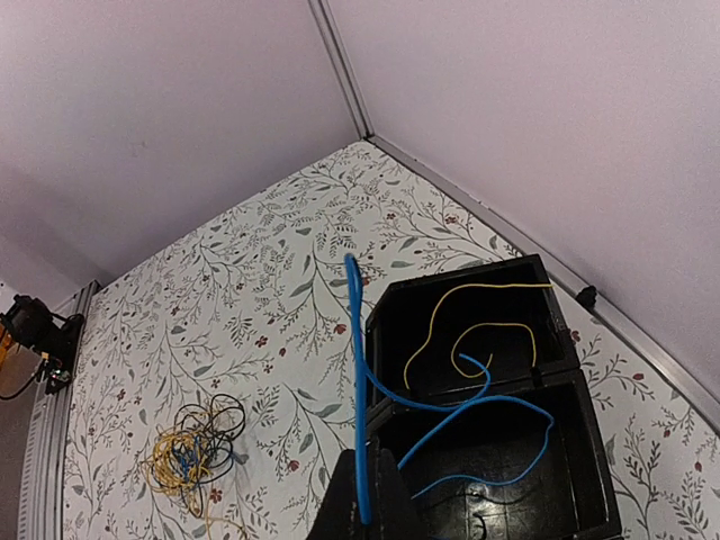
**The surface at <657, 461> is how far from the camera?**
Roughly 8.7in from the viewpoint.

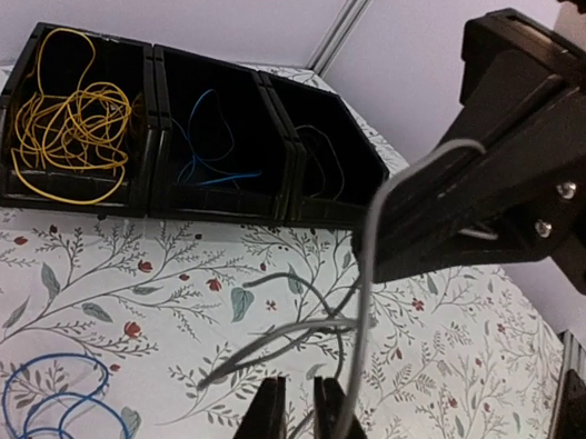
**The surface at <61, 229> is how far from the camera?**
Roughly 9.8in from the viewpoint.

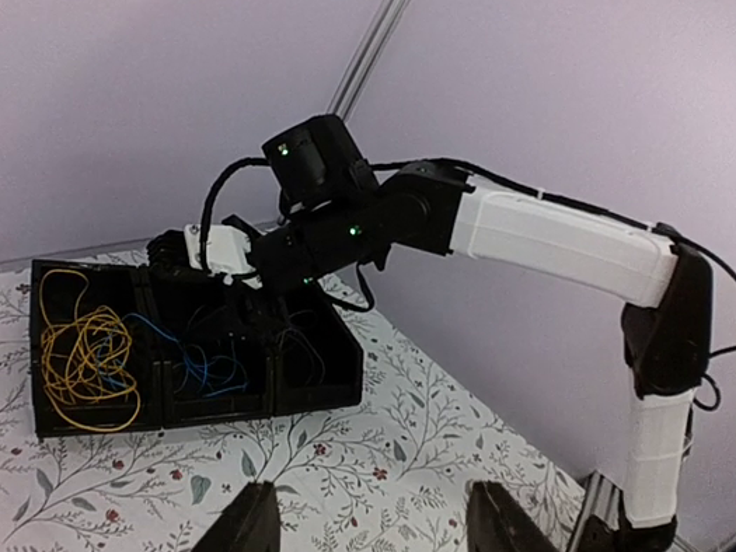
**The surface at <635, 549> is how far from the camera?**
Roughly 16.6in from the viewpoint.

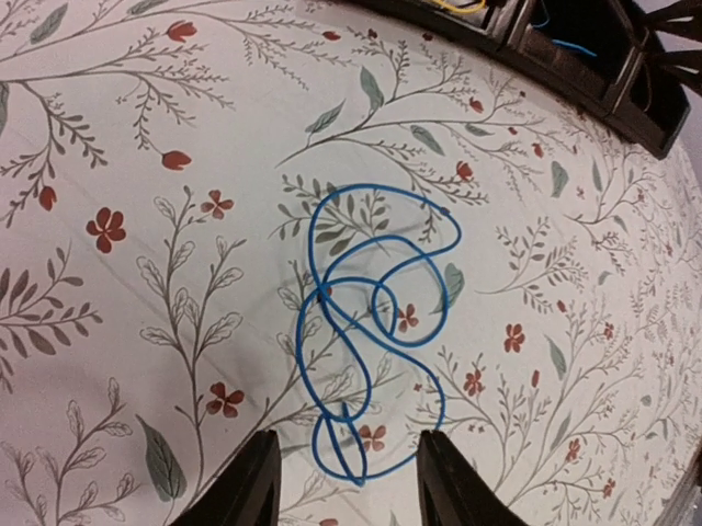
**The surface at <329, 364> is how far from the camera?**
Roughly 5.7in from the viewpoint.

